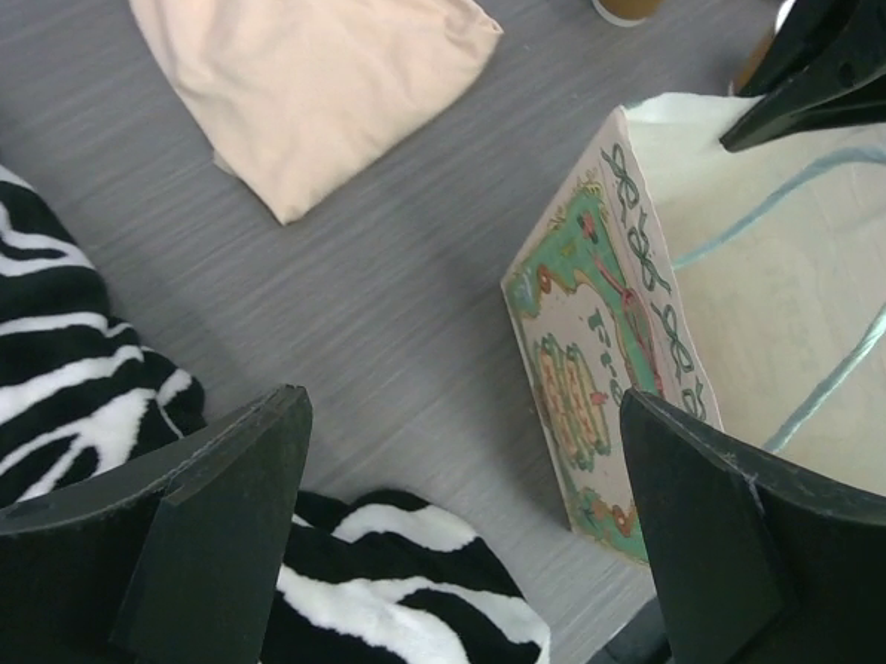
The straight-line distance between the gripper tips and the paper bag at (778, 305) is 26.0 cm.
